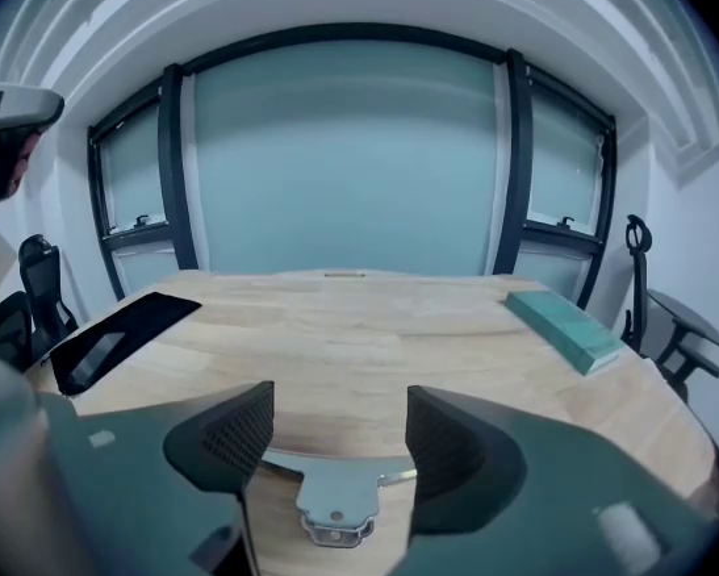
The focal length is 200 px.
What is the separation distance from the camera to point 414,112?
0.677 metres

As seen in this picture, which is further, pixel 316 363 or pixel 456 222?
pixel 456 222

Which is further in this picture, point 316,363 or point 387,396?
point 316,363

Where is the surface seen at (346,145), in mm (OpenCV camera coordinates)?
(-46, -604, 736)

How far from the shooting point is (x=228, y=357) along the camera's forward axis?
0.841 ft

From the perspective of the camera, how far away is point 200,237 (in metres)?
0.858

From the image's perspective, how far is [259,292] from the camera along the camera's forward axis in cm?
46.0

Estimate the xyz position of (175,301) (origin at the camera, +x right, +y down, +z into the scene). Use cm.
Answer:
(-45.6, 3.4, 37.7)

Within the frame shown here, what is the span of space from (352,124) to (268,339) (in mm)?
879

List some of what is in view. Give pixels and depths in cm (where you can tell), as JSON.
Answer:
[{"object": "metal clip", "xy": [335, 493]}, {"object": "wooden table", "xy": [358, 342], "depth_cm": 31.1}]

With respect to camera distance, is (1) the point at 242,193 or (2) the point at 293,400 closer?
(2) the point at 293,400

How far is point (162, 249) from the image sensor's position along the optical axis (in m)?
0.857

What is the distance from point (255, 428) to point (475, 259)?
1107 mm

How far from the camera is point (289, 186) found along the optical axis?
79.5 centimetres

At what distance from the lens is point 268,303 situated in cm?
41.4

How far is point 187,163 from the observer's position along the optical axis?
2.276 feet

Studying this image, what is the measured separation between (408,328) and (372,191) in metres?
0.679

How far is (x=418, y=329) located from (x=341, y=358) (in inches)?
5.97
